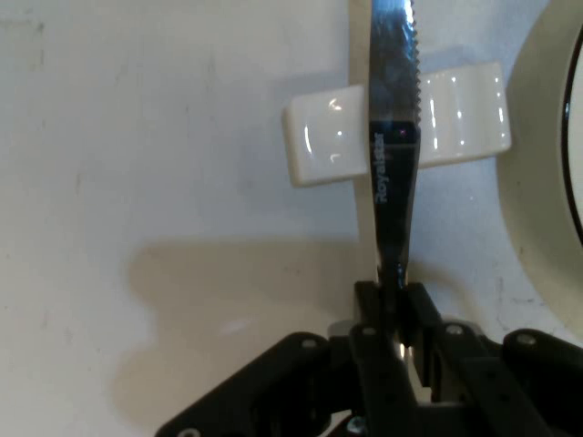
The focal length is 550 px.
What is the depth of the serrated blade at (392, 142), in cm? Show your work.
True size ≈ 1.5 cm
Opposite edges: (370, 142), (419, 142)
Size in pixels = 419 - 370 = 49 px
Distance = focal length * true size / size in pixels = 550 * 1.5 / 49 = 16.8 cm
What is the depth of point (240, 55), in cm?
21.0
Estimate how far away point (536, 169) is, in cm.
19.8
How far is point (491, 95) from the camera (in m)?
0.19
